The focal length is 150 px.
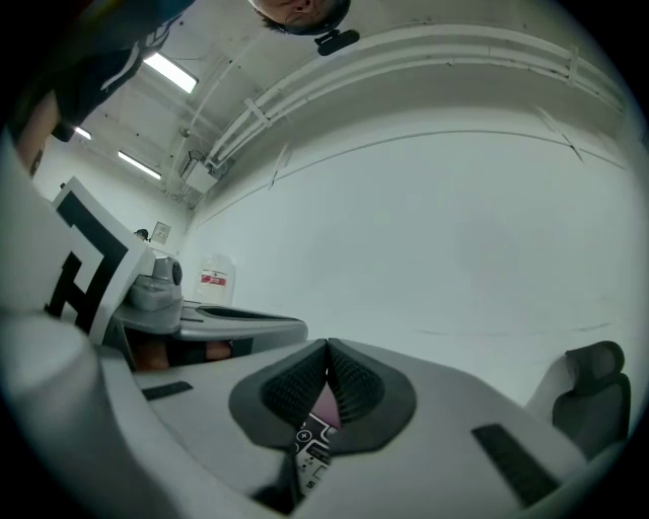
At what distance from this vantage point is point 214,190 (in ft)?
10.069

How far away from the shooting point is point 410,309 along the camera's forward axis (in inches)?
19.95

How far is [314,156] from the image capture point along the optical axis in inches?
46.15

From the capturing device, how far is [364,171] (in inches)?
32.95

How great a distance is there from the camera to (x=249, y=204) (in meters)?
1.527

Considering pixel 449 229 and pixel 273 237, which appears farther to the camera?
pixel 273 237

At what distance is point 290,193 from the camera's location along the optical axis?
3.804 feet

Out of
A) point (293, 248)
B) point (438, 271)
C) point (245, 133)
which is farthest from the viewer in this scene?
point (245, 133)

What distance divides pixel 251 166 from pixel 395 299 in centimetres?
268.8

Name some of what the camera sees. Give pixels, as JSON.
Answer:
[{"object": "cooker", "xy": [322, 410]}]

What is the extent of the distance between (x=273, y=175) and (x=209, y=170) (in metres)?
1.997

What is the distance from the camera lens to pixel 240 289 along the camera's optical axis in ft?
3.588

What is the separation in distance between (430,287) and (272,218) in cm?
114.6

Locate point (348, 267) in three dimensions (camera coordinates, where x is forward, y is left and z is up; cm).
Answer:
(69.4, -10.4, -1.8)

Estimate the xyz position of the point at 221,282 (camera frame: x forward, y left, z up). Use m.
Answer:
(1.093, 0.836, -0.155)

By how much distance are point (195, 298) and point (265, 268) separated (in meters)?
0.640

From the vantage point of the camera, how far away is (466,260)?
0.448 meters

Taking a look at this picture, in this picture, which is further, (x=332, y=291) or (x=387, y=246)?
(x=332, y=291)
